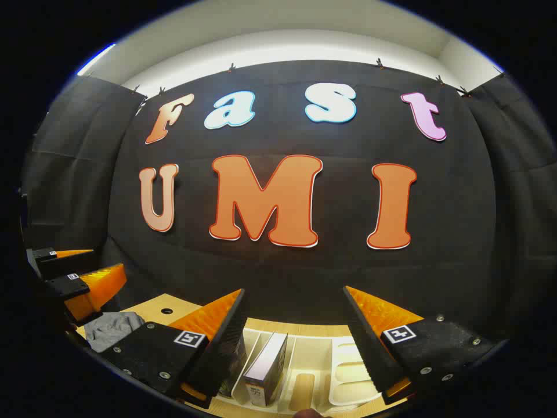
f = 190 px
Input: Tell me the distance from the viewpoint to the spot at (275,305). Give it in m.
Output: approx. 0.592 m
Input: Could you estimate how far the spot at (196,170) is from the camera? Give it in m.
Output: approx. 0.609 m
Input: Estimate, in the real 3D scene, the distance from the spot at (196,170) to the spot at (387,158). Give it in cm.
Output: approx. 64.6 cm
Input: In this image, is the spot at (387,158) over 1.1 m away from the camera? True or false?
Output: false
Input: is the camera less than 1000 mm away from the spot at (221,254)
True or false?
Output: true
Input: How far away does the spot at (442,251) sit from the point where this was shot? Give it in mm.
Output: approx. 451 mm
